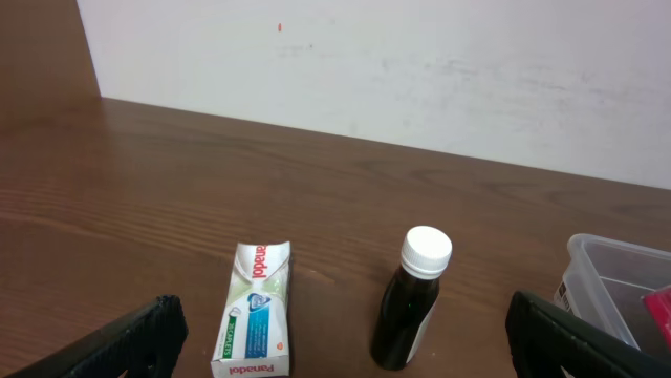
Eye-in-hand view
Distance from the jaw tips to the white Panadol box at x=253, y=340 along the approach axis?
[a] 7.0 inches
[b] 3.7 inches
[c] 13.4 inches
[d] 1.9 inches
[b] 3.7 inches
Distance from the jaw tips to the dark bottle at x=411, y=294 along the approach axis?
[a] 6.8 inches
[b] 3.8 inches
[b] 3.8 inches
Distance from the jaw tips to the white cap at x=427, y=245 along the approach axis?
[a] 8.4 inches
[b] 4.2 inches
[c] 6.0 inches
[b] 4.2 inches
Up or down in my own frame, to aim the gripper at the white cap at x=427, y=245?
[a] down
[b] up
[a] down
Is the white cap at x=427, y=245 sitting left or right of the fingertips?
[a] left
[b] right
[b] right
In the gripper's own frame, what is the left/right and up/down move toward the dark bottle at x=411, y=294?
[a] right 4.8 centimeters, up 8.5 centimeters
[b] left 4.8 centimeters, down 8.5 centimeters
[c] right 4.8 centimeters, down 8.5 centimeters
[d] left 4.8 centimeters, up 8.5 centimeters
[c] right 4.8 centimeters, down 8.5 centimeters
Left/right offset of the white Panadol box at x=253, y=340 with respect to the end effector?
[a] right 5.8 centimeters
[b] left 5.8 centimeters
[b] left 5.8 centimeters
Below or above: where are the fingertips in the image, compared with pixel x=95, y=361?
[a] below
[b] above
[b] above
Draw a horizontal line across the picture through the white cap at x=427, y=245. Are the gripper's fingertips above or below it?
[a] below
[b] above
[a] below
